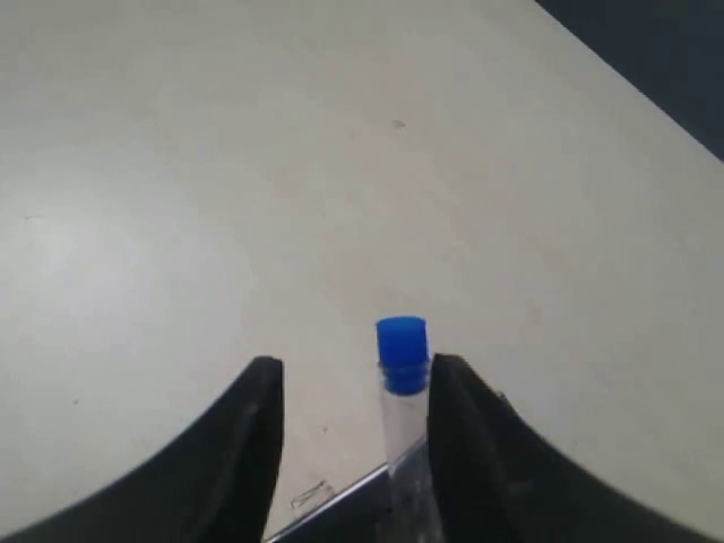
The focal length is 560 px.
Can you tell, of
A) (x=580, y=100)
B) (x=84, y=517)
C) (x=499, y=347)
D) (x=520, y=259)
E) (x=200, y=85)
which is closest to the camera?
(x=84, y=517)

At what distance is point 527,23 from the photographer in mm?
439

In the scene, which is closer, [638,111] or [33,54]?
[33,54]

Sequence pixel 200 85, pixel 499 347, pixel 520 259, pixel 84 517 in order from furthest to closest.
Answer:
pixel 200 85 > pixel 520 259 > pixel 499 347 > pixel 84 517

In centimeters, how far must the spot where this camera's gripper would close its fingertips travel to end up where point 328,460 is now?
12.1

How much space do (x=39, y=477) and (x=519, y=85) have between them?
13.98 inches

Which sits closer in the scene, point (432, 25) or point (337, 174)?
point (337, 174)

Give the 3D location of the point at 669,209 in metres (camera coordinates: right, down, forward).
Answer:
(0.188, -0.024, 0.342)

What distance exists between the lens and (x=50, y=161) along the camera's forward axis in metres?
0.293

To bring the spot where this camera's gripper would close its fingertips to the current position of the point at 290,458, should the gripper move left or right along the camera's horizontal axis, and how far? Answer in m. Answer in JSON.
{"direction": "left", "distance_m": 0.028}

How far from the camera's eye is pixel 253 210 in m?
0.294

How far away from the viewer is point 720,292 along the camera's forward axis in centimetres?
31.1

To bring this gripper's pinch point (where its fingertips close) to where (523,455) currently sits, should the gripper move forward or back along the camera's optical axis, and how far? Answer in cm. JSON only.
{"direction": "back", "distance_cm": 4.0}

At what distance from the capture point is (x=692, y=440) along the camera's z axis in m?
0.258

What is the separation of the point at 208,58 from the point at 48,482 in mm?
258

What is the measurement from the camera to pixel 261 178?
30.9 cm

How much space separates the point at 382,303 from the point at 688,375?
0.506ft

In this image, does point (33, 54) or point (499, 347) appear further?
point (33, 54)

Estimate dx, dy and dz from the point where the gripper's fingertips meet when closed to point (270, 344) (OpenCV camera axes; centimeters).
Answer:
(-4.0, 1.1, 13.3)

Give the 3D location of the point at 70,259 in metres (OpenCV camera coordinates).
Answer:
(-0.135, 0.005, 0.262)

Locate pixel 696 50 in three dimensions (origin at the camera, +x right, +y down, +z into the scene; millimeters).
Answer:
(366, -217, 613)

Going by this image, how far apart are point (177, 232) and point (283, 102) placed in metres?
0.115

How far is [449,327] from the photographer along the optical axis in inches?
10.70

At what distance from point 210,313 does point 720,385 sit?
9.80 inches

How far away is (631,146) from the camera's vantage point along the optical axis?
372 millimetres

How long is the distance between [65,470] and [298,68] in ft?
0.865

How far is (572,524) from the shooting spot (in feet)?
0.206
